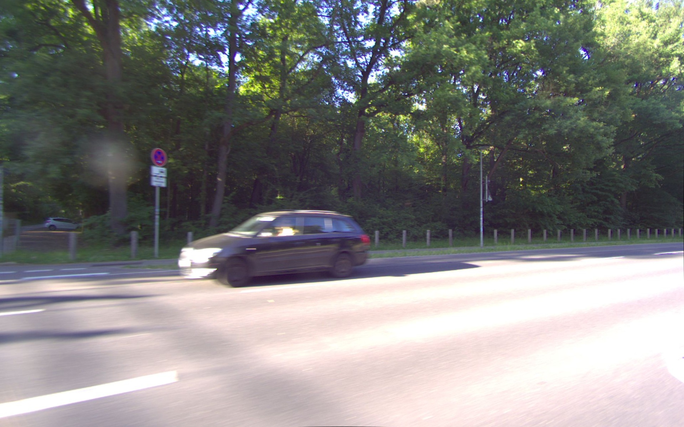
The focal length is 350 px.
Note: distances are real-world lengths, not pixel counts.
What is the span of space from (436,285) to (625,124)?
107 feet

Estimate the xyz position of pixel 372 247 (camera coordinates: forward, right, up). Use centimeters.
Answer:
(857, 67, -75)

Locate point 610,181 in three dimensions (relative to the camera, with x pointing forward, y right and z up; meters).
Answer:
(29.80, 22.61, 2.84)

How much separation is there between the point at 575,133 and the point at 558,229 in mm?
12804

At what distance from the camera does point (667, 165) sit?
36114 mm

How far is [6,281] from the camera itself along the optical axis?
6.77 m

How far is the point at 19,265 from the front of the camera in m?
9.26

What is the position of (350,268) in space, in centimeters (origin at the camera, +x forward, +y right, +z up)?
(894, 16, -129)

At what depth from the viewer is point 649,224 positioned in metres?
35.0

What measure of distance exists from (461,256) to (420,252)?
1.61 meters

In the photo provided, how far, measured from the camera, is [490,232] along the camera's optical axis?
86.1 ft

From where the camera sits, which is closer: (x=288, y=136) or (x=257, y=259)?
(x=257, y=259)

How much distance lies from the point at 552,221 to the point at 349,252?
2332 centimetres

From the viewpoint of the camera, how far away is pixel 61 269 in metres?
8.41

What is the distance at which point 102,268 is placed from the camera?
8.81 meters

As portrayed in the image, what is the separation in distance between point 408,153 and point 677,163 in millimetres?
33207

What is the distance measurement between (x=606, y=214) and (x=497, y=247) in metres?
22.4

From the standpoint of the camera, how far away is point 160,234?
54.8 feet

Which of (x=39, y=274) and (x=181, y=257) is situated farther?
(x=181, y=257)

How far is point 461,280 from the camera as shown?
7.78 meters

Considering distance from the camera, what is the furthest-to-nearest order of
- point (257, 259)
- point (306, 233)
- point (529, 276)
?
point (529, 276) → point (306, 233) → point (257, 259)

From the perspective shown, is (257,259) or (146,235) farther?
(146,235)

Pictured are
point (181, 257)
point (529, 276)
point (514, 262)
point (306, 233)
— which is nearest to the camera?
point (306, 233)
